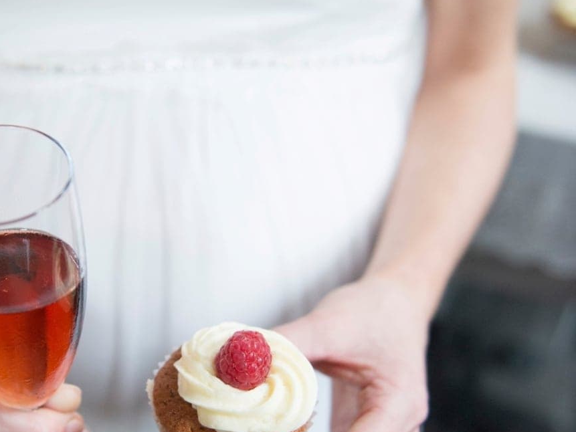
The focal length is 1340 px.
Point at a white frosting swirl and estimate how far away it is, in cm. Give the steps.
Position in the image: (253, 404)
Edge pixels: (175, 368), (314, 404)
Size in pixels = √((314 - 175)² + (404 - 368)²) = 144 px
True size ≈ 6.5 cm
Depth = focal length × true size / size in pixels = 1340 × 6.5 / 144 = 60.5 cm
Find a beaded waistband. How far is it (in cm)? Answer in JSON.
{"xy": [180, 59], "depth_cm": 72.2}
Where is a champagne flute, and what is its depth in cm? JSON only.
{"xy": [11, 275], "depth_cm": 55.2}
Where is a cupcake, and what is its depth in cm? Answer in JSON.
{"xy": [232, 400], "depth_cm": 60.0}
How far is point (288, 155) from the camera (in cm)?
71.8
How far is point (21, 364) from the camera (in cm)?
56.8
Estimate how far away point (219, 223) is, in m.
0.70
